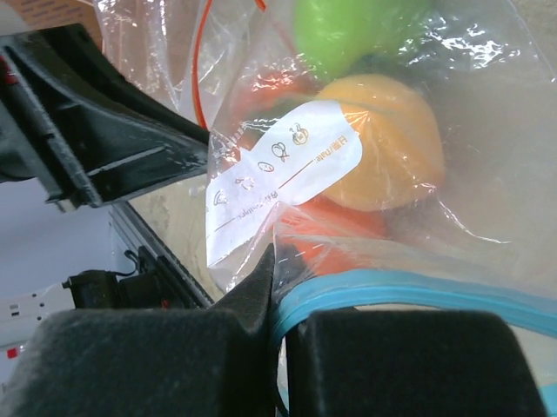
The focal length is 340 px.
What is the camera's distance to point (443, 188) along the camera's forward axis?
21.1 centimetres

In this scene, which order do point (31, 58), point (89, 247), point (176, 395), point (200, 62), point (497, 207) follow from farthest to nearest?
point (89, 247) > point (200, 62) > point (497, 207) > point (31, 58) > point (176, 395)

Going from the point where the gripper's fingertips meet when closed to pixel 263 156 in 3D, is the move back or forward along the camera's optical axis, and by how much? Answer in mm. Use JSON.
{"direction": "forward", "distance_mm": 25}

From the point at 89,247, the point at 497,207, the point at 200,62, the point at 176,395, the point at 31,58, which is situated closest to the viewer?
the point at 176,395

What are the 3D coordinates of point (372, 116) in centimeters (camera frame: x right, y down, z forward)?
(4.5, -4.9, 17.5)

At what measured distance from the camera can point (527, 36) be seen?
172 millimetres

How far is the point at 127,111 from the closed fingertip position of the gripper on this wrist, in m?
0.12

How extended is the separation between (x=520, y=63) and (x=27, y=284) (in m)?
0.91

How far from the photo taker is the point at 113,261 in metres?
0.84

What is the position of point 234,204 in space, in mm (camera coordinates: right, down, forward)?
(-25, -4, 174)

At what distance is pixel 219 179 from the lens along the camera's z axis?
18.0 cm

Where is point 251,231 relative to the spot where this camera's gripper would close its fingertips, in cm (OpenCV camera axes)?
(-1.5, -0.7, 1.8)

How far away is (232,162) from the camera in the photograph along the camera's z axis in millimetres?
180

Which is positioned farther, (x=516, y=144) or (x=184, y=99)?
(x=184, y=99)

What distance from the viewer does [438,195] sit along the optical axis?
0.692ft

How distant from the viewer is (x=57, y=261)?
0.75m

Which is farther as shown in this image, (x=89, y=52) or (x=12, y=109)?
(x=89, y=52)

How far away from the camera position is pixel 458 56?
0.20 meters

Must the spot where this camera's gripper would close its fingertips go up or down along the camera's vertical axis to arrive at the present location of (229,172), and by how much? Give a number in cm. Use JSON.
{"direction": "up", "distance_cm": 3.7}

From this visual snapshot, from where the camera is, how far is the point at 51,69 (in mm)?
173

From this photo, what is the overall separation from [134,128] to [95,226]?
0.68m

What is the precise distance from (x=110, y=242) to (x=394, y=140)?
0.81 metres

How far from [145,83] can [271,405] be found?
0.40 m

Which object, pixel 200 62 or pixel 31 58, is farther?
pixel 200 62

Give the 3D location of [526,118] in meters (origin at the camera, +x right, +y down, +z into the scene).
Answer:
(0.127, -0.050, 0.177)

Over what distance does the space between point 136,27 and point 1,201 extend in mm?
500

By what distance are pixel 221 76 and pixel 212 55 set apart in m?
0.03
